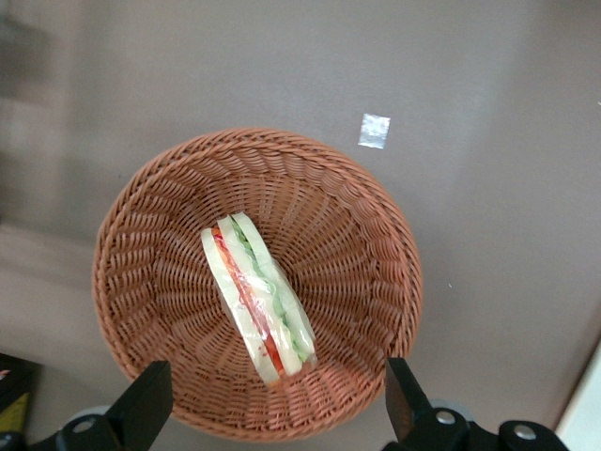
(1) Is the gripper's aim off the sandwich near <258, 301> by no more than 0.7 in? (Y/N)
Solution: N
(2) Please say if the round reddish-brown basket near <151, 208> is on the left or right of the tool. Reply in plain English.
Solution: Relative to the end effector, the round reddish-brown basket near <151, 208> falls on the left.
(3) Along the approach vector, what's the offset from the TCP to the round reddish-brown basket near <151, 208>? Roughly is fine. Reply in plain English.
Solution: The forward offset of the round reddish-brown basket near <151, 208> from the gripper's fingertips along the approach axis is 17 cm.
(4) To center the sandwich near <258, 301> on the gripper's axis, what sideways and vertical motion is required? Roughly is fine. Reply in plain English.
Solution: In the gripper frame, pointing the fingers straight at the sandwich near <258, 301> calls for a shift of 2 cm to the left and 2 cm down.
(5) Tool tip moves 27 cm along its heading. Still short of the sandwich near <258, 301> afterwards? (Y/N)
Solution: N
